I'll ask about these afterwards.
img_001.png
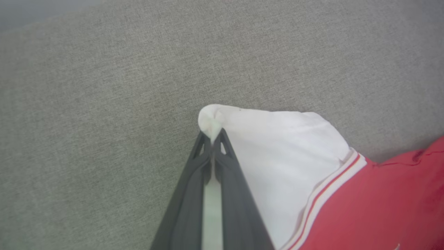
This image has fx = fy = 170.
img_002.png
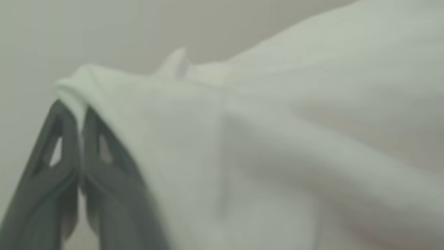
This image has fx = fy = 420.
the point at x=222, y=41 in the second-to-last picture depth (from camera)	7 inches.
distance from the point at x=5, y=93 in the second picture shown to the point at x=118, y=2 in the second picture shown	4 inches.
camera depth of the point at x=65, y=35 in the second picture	11 inches.
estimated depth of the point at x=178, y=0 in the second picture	12 inches.
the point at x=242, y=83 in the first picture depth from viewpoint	7 inches.
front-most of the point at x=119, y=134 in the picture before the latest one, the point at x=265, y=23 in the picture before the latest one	The point at x=119, y=134 in the picture before the latest one.
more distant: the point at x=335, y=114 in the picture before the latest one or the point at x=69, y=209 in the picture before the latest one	The point at x=335, y=114 in the picture before the latest one.
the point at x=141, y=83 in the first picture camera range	6 inches.
